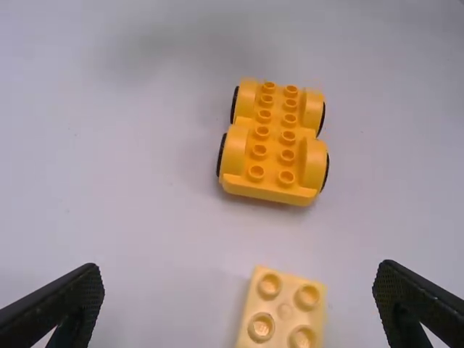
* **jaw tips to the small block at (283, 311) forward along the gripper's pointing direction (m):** 0.008
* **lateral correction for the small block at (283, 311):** right
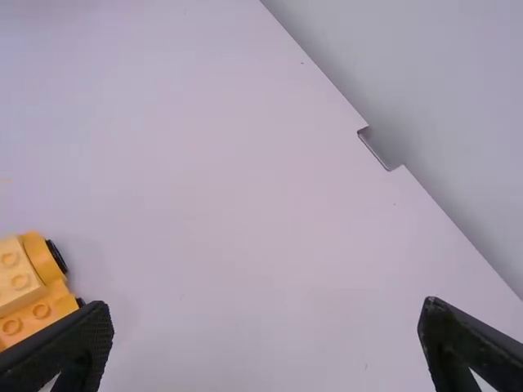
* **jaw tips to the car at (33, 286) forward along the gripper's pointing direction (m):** 0.079
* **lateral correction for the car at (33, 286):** left
